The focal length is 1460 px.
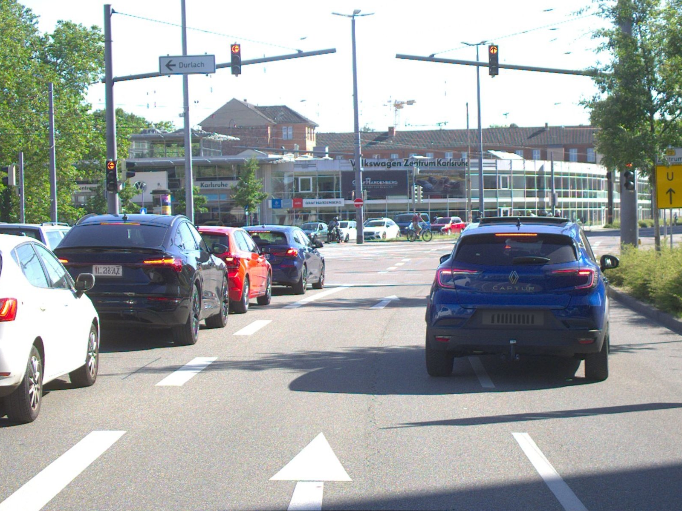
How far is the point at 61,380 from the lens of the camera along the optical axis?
1177 centimetres

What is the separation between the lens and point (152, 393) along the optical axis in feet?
42.9

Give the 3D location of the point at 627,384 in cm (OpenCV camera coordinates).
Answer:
(276, 124, 1409)

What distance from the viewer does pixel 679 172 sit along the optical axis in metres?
30.1

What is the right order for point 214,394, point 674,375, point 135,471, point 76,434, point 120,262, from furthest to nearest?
point 120,262 > point 674,375 > point 214,394 > point 76,434 > point 135,471

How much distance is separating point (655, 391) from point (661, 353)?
155 inches

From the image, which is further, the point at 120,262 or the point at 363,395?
the point at 120,262

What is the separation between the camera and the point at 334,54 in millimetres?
39040

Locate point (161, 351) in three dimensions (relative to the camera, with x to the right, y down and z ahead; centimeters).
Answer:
(-212, 113, 1728)

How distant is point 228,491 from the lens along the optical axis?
8.52m

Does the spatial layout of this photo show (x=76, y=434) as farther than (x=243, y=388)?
No

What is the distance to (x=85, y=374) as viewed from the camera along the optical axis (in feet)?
43.5

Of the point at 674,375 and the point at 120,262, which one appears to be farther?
the point at 120,262

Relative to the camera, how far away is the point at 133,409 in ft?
39.3

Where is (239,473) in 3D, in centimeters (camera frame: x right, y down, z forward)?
(-63, 134, 901)

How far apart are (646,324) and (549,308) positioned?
28.1 ft

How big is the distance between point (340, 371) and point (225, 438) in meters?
4.78

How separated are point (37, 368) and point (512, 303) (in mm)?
4825

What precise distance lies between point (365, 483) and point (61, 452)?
2.32 metres

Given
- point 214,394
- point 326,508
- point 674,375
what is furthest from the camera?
point 674,375

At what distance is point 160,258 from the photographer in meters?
17.4

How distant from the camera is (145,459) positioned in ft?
31.4

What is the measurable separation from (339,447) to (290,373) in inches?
192
